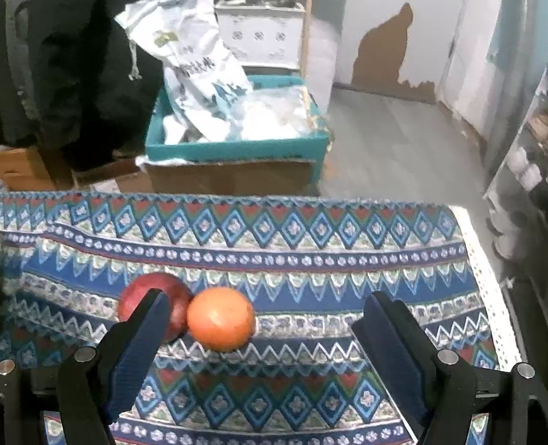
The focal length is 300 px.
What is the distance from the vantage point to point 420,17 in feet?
3.92

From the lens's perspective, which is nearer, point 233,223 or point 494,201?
point 233,223

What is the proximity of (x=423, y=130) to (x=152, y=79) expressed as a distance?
1286mm

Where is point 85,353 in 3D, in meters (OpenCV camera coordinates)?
(-0.054, 0.038, 0.069)

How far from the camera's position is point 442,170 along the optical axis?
113.3 centimetres

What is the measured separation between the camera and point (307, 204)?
1.262 feet

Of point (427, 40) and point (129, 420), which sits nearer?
point (129, 420)

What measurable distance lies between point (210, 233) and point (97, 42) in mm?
522

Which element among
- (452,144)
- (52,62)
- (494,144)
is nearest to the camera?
(52,62)

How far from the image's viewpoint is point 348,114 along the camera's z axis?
136.5 cm

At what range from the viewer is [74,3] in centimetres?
37.2

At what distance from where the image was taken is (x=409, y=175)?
1081 millimetres

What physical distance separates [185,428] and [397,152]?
123.8 cm

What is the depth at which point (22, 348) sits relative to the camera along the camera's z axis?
0.22 metres

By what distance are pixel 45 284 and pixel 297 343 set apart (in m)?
0.30

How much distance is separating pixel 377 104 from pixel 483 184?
70.9 centimetres

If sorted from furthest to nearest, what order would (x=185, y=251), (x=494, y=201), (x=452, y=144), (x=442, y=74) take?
(x=442, y=74) → (x=452, y=144) → (x=494, y=201) → (x=185, y=251)

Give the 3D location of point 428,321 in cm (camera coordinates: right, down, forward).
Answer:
(17.7, 11.4, 29.9)

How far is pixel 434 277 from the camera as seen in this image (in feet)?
1.09

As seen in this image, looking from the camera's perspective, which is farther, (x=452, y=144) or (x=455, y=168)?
(x=452, y=144)

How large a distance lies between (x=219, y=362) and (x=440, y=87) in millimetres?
1898

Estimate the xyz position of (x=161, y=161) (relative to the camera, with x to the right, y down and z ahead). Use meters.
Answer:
(-0.208, -0.113, 0.523)

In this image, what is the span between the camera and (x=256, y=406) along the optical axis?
24.5cm
